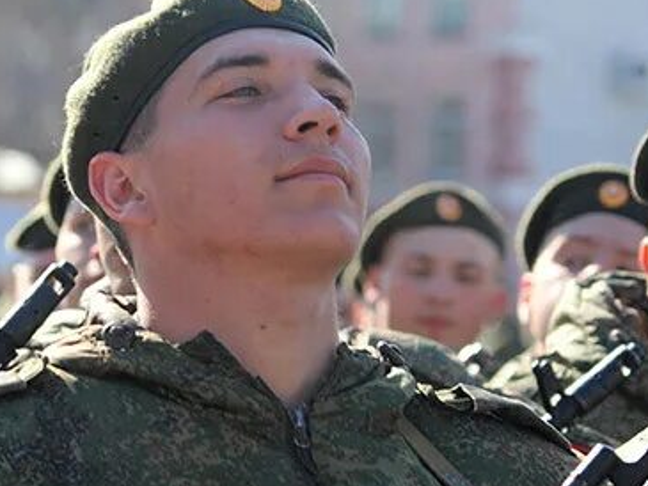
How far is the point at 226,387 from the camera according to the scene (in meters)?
3.46

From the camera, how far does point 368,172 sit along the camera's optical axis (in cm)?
369

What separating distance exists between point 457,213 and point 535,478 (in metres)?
5.56

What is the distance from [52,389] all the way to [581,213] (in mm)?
4906

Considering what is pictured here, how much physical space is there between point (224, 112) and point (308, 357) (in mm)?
408

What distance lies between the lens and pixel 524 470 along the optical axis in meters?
3.69

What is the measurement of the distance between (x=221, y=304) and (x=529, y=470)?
22.6 inches

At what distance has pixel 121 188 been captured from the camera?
148 inches

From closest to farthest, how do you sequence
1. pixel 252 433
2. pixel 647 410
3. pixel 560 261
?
1. pixel 252 433
2. pixel 647 410
3. pixel 560 261

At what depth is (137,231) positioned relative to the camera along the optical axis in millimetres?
3715

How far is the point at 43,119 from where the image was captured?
38245 millimetres

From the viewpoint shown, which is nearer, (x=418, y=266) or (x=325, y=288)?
(x=325, y=288)

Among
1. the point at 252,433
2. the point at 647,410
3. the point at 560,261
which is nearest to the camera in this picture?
the point at 252,433

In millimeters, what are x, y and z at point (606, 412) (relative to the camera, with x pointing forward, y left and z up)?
(6331, -779, -468)

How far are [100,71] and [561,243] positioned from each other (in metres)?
4.46

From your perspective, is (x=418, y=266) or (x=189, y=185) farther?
(x=418, y=266)

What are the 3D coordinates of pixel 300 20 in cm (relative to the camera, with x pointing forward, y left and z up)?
(377, 4, 36)

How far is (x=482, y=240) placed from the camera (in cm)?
917

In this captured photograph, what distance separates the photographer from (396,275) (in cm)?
909

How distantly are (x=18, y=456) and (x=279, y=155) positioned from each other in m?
0.63

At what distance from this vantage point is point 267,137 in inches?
140

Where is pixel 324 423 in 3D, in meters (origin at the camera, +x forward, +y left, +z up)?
(3.52, 0.00, -0.28)
